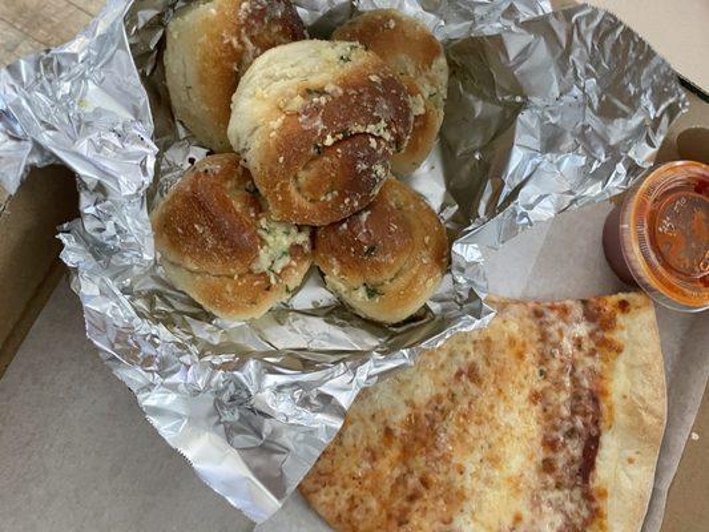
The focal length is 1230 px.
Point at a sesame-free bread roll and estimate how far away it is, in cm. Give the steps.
Location: (319, 128)
Edge pixels: (297, 222), (338, 43)
Size in the image = sqrt((338 - 297)**2 + (222 - 43)**2) = 184 px
True size ~ 7.4 cm
Distance from the camera = focal length * true size / size in the image = 1230 * 7.4 / 184 = 49.5 cm
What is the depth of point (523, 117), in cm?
56.1
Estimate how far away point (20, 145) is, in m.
0.478
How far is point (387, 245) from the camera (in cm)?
51.7
